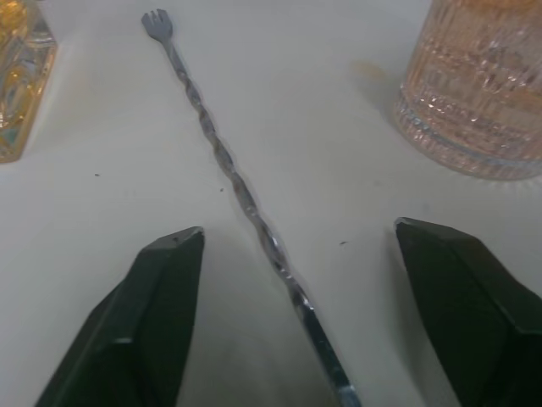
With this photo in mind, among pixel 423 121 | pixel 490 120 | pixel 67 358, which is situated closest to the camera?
pixel 67 358

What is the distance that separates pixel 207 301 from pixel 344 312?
0.125ft

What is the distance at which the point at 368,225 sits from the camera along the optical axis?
0.111 metres

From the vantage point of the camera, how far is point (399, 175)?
12.8cm

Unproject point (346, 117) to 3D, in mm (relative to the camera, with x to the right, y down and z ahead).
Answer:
(33, -38, 147)

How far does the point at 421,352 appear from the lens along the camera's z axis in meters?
0.086

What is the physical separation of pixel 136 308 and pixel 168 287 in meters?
0.010

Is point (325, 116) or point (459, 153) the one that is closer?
point (459, 153)

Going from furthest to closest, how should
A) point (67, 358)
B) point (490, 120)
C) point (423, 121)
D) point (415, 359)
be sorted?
point (423, 121) → point (490, 120) → point (415, 359) → point (67, 358)

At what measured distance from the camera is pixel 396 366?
0.273 ft

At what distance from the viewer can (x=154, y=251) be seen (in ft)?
0.250

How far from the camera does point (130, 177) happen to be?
0.400 ft

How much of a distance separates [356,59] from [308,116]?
5.3 centimetres

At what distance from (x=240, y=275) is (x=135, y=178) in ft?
0.183

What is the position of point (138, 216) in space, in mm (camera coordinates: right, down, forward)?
(-44, 4, 111)

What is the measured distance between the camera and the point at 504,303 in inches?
2.33

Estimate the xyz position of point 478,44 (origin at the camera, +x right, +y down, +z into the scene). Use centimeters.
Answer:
(6.4, -4.9, 10.1)

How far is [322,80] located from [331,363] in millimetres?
127

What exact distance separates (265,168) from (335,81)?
0.221 feet

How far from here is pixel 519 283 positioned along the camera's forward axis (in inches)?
2.48

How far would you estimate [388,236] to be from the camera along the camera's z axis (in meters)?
0.109

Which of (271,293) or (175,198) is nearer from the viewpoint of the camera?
(271,293)
